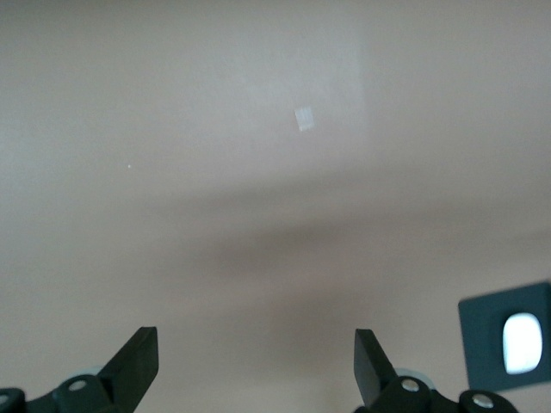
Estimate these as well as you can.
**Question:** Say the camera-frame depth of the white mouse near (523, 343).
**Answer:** About 579 mm.

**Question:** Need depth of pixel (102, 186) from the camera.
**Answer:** I'd estimate 521 mm.

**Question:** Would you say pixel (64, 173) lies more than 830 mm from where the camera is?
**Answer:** No.

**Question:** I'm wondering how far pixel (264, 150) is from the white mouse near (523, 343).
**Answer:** Looks like 559 mm.

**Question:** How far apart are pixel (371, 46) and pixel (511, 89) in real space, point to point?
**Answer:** The distance is about 222 mm.

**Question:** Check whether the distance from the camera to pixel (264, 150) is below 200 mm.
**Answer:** No.

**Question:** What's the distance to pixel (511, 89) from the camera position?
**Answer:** 493 mm from the camera.

